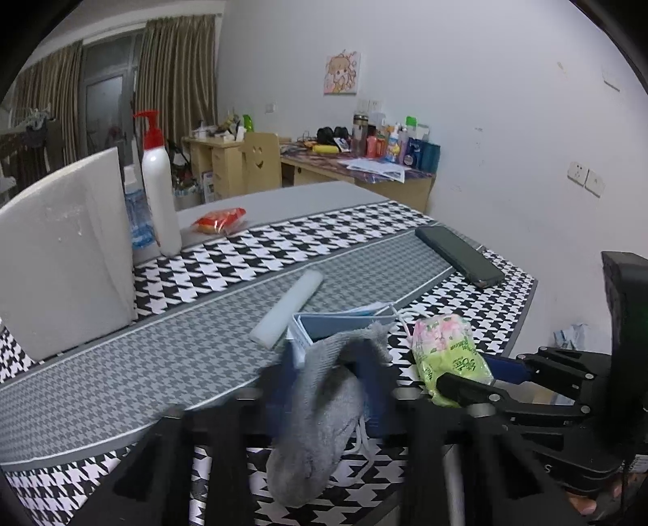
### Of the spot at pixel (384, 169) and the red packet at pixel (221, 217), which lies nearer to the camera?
The red packet at pixel (221, 217).

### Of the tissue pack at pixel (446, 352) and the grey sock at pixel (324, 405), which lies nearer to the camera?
The grey sock.

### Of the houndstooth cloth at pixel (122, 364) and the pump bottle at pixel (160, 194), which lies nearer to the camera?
The houndstooth cloth.

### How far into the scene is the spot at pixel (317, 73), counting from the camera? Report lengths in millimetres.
1272 millimetres.

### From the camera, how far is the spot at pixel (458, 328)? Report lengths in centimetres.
17.8 centimetres.

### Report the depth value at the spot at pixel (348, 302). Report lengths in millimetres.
254 millimetres.

